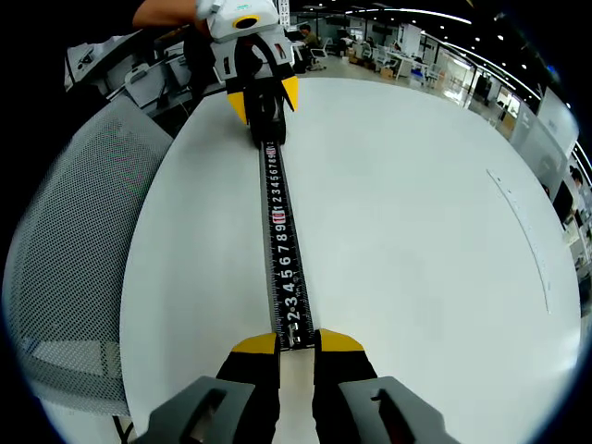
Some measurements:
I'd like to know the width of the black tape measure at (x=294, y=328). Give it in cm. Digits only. 2.3
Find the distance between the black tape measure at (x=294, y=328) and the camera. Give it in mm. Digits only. 115
